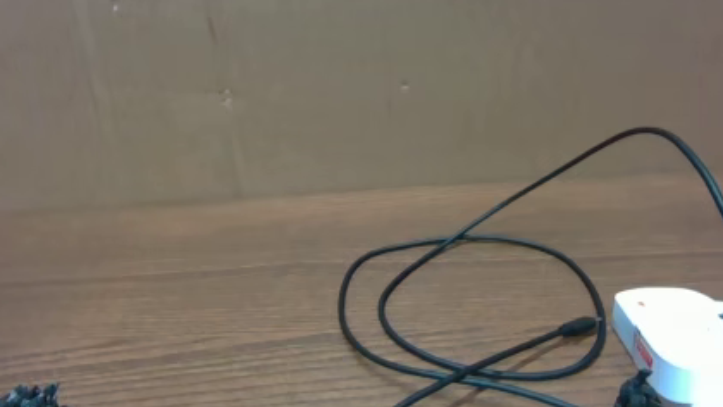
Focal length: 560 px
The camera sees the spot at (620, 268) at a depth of 45.5 cm.
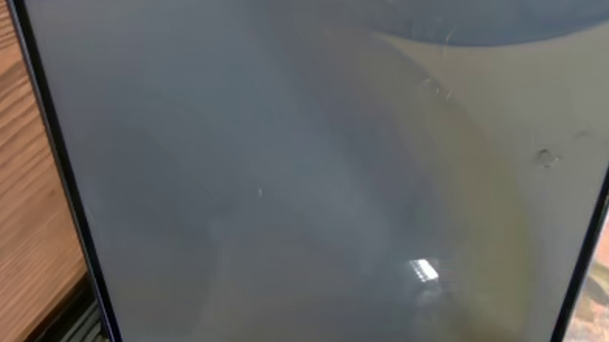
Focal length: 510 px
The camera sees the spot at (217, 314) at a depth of 8.1 cm.
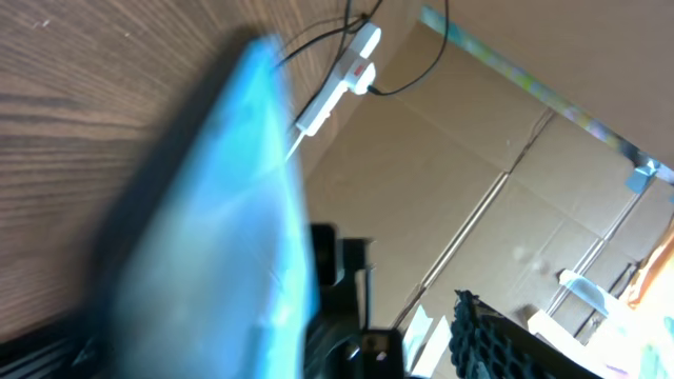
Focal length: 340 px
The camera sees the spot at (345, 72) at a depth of 54.0 cm.
